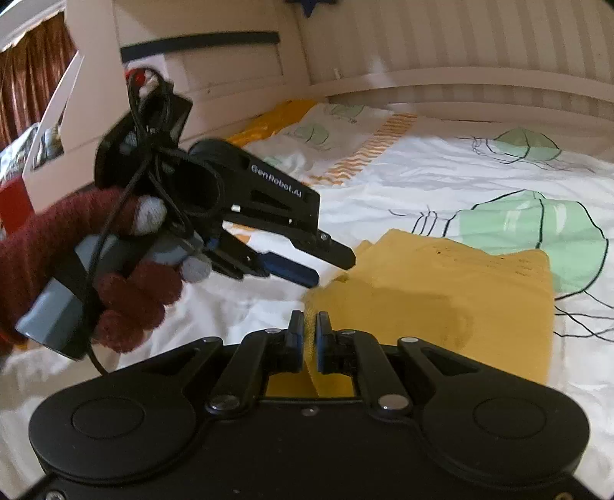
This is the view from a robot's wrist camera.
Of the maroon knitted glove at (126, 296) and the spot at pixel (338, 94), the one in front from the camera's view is the maroon knitted glove at (126, 296).
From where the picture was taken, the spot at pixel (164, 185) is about five inches away.
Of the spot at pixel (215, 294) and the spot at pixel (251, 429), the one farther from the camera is the spot at pixel (215, 294).
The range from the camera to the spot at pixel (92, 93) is twenty-one inches.
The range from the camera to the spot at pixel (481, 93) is thirty-two inches.
